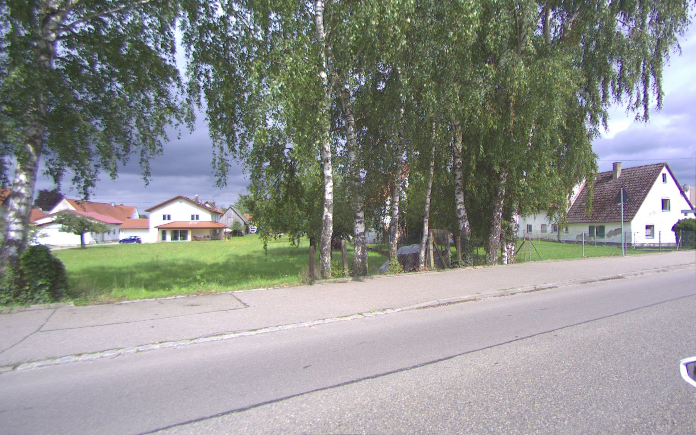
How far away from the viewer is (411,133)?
7948mm

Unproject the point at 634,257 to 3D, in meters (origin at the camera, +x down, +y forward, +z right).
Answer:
(1.41, 13.80, 10.99)

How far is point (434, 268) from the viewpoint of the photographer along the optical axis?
1040 cm

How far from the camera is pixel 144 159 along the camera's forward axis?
360 inches

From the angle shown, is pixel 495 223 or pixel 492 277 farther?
pixel 495 223

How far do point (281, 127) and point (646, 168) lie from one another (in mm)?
39881

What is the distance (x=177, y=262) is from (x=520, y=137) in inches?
810

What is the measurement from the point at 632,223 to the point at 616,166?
24.2 ft

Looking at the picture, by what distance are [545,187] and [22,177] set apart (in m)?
14.6

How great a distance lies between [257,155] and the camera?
13071mm

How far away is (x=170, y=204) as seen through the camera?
69.9 metres

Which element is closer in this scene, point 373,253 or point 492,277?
point 492,277

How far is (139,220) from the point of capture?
7698 cm

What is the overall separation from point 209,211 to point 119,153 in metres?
68.8

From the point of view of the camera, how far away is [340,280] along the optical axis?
27.7 ft

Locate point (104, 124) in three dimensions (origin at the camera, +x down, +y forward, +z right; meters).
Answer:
(-1.93, 7.53, -5.20)

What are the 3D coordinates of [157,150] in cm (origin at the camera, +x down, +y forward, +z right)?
(-141, 753, -406)

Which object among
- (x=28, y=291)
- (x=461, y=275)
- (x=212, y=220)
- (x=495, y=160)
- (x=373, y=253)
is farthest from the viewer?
(x=212, y=220)

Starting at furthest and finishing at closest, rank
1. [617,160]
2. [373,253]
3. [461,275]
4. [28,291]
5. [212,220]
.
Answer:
[212,220] → [617,160] → [373,253] → [461,275] → [28,291]

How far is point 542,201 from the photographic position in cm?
1288

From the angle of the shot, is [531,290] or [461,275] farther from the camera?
[461,275]

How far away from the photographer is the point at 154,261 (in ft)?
72.9

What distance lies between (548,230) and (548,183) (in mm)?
33339
